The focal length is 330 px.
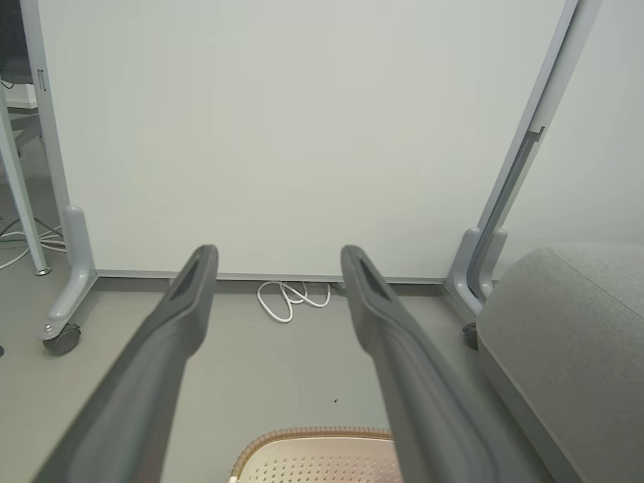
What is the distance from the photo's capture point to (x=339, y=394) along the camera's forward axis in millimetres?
647

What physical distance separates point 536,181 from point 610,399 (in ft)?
1.79

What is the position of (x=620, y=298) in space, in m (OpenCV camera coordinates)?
(0.410, 0.078, 0.472)

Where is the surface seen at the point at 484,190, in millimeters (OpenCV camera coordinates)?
(386, -123, 810)

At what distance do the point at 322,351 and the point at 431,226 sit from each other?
402 mm

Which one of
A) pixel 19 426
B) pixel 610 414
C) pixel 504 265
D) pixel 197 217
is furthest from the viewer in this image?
pixel 504 265

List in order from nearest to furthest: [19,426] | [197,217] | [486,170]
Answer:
[19,426]
[197,217]
[486,170]

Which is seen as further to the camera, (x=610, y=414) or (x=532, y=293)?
(x=532, y=293)

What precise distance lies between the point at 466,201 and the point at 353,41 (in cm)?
45.8

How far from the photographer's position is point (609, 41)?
673 mm

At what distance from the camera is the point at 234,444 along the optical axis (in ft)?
1.73

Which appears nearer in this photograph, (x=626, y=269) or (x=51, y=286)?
(x=626, y=269)

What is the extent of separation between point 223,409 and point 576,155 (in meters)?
0.95

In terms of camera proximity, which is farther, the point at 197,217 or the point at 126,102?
the point at 197,217

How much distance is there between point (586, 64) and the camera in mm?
692

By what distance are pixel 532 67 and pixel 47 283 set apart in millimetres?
1219

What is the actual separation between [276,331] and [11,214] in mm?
1062

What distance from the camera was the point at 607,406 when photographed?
0.44 m

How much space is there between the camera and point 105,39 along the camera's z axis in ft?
1.65

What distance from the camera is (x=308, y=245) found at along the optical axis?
797mm

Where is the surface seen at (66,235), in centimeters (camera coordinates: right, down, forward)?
(-55.1, -1.2, 64.9)

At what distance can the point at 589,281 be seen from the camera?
51.5cm

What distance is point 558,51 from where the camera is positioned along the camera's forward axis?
26.67 inches
